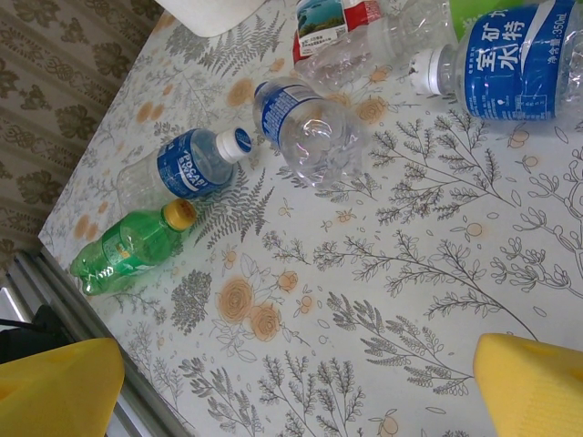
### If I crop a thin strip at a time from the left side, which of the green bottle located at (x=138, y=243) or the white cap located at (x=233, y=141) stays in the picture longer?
the white cap

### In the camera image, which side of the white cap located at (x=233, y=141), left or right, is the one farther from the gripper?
left

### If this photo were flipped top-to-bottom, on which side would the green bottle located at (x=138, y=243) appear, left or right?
left

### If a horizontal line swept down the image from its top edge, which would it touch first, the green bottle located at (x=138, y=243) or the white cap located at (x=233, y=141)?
the white cap

